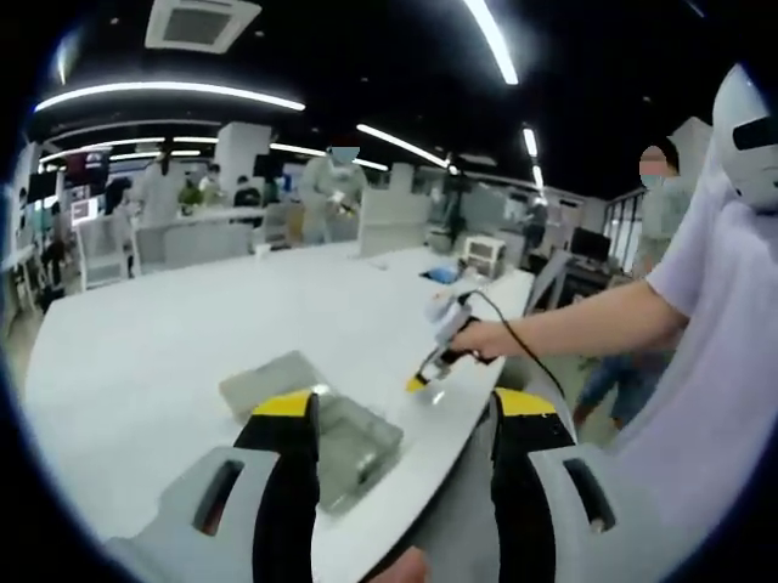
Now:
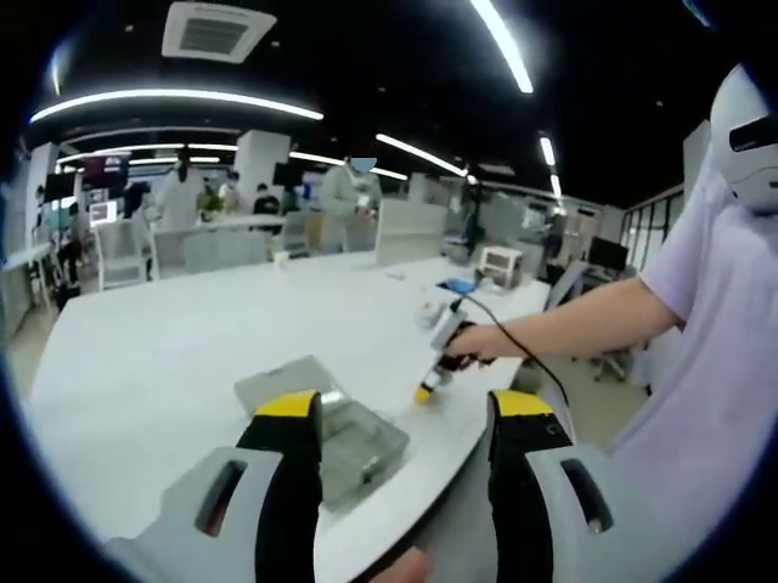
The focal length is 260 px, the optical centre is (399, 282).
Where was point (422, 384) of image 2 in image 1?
[417, 378]
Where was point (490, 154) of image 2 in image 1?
[473, 145]
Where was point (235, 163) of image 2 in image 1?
[215, 155]
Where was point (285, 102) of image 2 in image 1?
[267, 93]
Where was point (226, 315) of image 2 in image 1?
[209, 310]
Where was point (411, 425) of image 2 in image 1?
[404, 420]
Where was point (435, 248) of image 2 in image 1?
[417, 238]
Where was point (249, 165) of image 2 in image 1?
[230, 158]
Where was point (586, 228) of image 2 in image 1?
[568, 219]
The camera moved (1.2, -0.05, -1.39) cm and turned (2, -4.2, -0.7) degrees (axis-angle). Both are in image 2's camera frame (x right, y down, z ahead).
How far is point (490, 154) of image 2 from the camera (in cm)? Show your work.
In image 1: (473, 145)
Lens distortion: too large to triangulate
Estimated depth ~ 474.6 cm
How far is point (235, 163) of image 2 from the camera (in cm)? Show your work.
In image 1: (215, 155)
Lens distortion: too large to triangulate
Estimated depth ~ 435.2 cm
